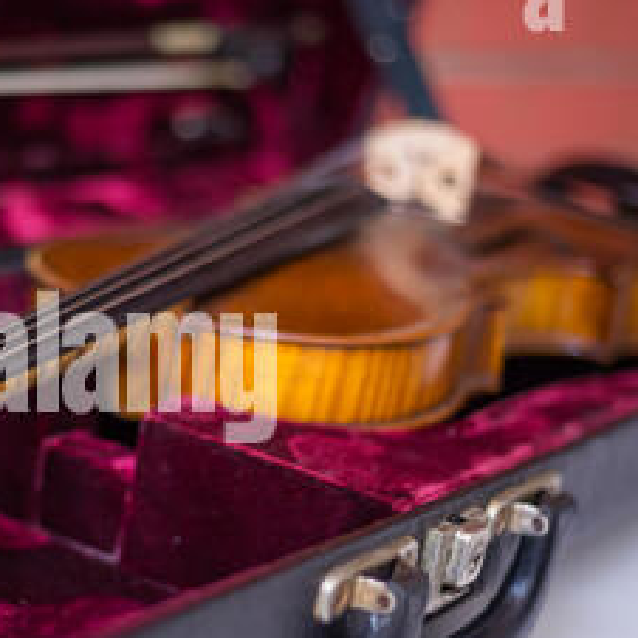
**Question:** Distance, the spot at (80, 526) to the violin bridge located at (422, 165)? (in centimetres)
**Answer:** about 21.2cm

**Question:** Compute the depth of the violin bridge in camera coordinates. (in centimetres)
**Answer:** about 71.4cm

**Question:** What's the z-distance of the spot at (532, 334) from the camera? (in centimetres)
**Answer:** about 68.2cm

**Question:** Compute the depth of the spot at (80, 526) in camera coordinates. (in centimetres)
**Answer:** about 58.9cm

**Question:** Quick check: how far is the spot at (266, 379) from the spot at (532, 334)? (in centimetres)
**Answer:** about 15.3cm

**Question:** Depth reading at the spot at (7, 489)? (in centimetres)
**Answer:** about 59.5cm

